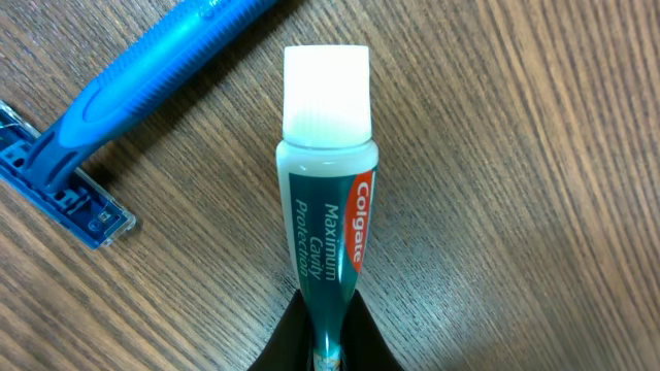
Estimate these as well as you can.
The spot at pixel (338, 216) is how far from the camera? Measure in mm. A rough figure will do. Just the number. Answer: 65
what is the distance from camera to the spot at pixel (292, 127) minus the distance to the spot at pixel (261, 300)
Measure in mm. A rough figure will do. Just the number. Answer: -40
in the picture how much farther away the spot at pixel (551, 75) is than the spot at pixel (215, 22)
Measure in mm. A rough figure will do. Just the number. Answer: 21
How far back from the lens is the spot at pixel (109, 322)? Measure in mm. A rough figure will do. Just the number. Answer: 104
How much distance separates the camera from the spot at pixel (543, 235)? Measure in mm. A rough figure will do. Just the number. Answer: 105
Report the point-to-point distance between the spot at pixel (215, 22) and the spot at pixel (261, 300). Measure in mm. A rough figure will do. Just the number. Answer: 79
